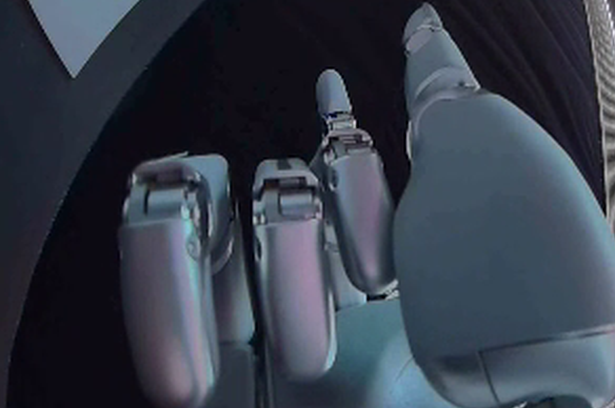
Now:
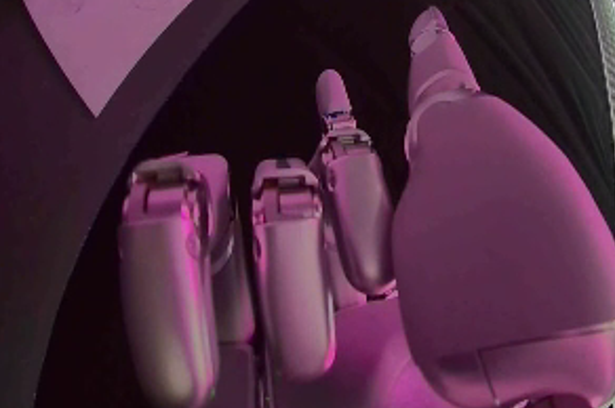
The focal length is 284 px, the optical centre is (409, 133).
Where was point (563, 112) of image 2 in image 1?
[552, 110]
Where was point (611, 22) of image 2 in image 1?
[604, 24]
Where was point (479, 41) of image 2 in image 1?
[469, 33]
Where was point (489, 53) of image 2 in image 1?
[479, 46]
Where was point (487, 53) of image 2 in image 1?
[477, 46]
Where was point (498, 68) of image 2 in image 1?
[487, 61]
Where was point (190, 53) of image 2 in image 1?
[171, 23]
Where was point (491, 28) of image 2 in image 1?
[482, 21]
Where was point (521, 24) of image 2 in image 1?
[512, 19]
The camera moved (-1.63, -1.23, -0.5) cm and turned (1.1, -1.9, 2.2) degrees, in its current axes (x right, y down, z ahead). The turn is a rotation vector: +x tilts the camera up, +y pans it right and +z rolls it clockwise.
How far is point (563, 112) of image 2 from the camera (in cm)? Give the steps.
In image 1: (552, 110)
Lens distortion: too large to triangulate
Depth by eye ≈ 130.2 cm
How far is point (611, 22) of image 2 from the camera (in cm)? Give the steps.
In image 1: (604, 24)
Lens distortion: too large to triangulate
Depth by eye ≈ 203.5 cm
